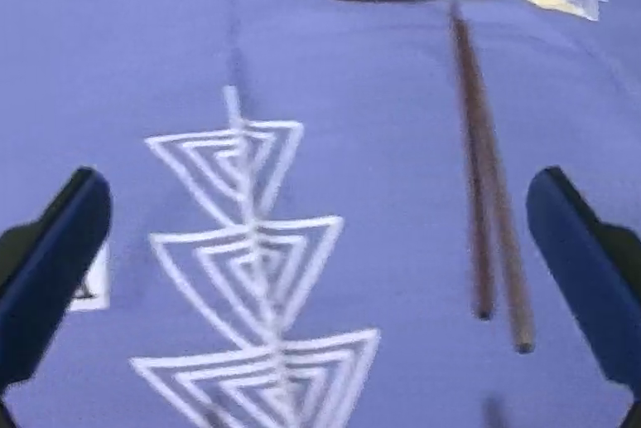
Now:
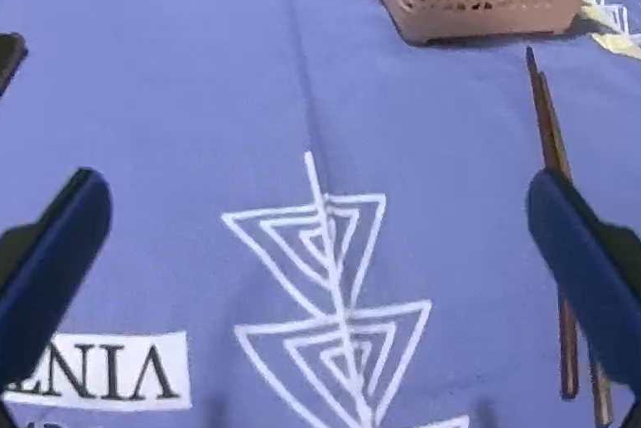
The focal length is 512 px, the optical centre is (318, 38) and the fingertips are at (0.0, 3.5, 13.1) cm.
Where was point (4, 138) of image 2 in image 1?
out of view
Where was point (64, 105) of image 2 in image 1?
[15, 56]
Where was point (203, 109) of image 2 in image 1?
[137, 54]
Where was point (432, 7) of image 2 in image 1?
out of view
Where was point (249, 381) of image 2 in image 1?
[162, 286]
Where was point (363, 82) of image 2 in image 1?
[291, 31]
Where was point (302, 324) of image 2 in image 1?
[214, 234]
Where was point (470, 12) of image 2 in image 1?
out of view
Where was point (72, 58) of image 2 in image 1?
[25, 18]
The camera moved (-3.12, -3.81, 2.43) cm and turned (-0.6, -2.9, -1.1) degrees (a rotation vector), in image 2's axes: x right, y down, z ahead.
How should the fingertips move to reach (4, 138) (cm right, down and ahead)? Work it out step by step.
Match in image 1: out of view, so can't triangulate
Estimated depth: about 26.2 cm
Right of the camera: about -18.9 cm
Down from the camera: about 6.1 cm
From the fingertips = (right, down, depth) - fingertips = (-18.9, 6.1, 26.2) - (0.0, 3.5, 13.1) = (-18.9, 2.6, 13.1) cm
Would the fingertips close on that exact spot? no
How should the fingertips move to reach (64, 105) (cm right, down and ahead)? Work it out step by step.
Match in image 1: (15, 56)
Lens distortion: too large to triangulate
Estimated depth: about 29.1 cm
Right of the camera: about -16.0 cm
Down from the camera: about 4.3 cm
From the fingertips = (right, down, depth) - fingertips = (-16.0, 4.3, 29.1) - (0.0, 3.5, 13.1) = (-16.0, 0.8, 16.0) cm
Would the fingertips close on that exact spot? no
